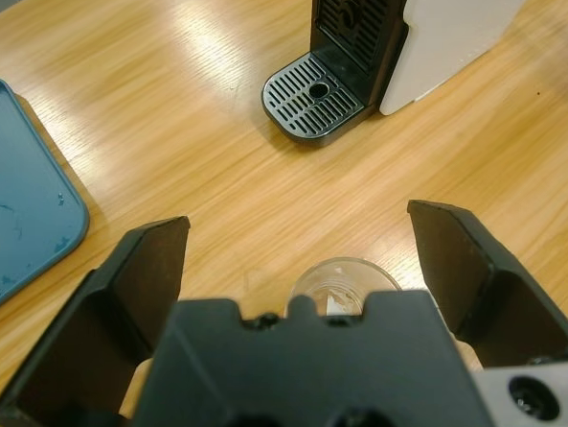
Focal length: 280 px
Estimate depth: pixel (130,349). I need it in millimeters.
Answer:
The depth is 81 millimeters.
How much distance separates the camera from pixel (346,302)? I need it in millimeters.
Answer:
236 millimeters or so.
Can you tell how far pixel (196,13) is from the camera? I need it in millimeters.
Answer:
About 354 millimeters.
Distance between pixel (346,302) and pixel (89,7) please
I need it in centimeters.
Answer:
Close to 45.2 centimeters.
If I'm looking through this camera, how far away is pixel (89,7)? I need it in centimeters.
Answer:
I'd say 36.4 centimeters.
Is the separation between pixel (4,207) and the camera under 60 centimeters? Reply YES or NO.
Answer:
YES
